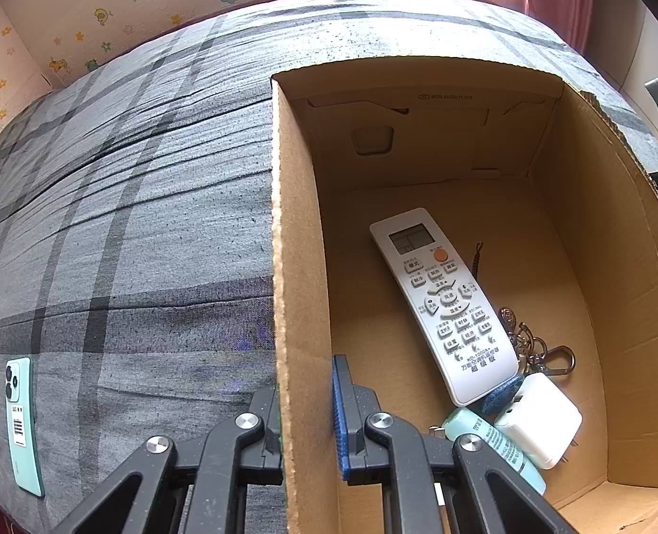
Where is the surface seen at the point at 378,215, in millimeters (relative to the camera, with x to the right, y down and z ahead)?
(37, -39, 217)

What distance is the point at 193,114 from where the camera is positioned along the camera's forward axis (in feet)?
1.07

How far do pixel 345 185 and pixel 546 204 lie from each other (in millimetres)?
181

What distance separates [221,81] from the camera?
35.9cm

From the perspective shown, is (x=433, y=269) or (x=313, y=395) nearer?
(x=313, y=395)

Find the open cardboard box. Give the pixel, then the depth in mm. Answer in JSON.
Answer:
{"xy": [292, 226], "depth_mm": 101}

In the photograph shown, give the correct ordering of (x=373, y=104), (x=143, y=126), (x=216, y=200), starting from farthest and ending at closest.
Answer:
1. (x=143, y=126)
2. (x=216, y=200)
3. (x=373, y=104)

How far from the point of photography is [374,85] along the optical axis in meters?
0.15

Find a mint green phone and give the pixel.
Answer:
(23, 424)

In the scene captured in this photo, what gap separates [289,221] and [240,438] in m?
0.07

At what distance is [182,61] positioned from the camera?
1.376ft

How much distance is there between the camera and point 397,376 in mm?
164

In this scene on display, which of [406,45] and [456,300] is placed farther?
[406,45]

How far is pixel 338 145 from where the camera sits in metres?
0.19

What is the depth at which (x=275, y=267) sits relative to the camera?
8.5 centimetres

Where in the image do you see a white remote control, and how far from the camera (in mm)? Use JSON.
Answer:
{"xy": [441, 300], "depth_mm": 162}

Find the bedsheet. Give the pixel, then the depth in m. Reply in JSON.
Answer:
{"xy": [125, 222], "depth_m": 0.246}

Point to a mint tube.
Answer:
(489, 441)

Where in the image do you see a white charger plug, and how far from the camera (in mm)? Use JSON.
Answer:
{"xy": [539, 419], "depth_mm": 117}

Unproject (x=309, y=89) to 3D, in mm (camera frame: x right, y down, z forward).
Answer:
(-10, -107, 152)

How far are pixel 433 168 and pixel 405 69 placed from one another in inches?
3.56

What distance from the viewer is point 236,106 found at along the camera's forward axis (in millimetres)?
317

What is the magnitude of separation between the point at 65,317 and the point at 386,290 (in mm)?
300
